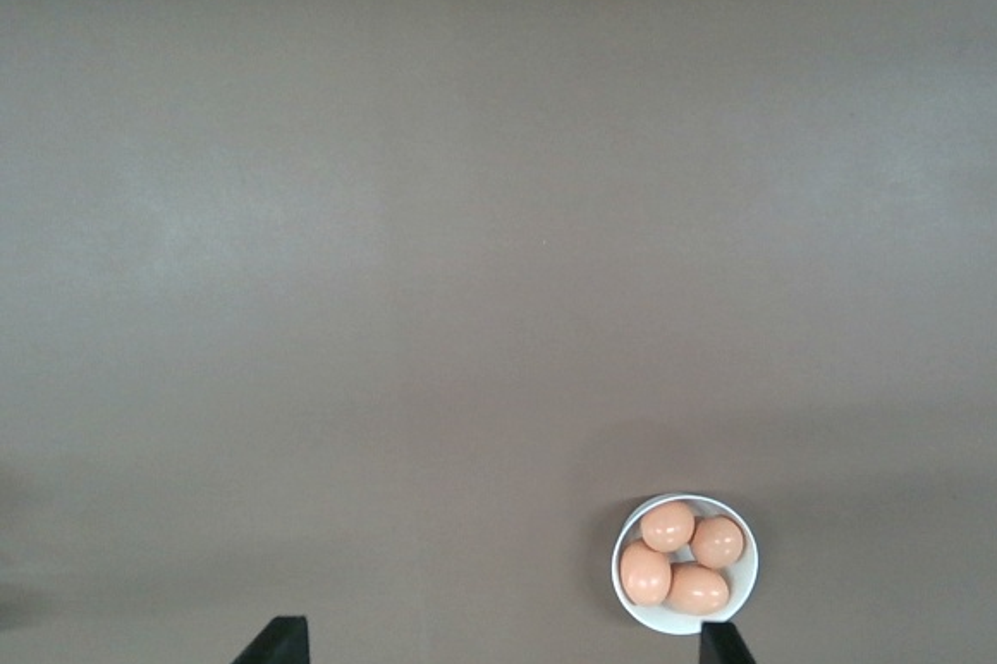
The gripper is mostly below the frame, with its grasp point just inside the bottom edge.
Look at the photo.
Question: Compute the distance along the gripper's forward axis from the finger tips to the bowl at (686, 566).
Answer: 37 cm

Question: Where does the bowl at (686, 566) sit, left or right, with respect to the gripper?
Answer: right

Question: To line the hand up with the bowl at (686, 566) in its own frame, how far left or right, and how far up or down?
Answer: 12 cm to the right and 12 cm down

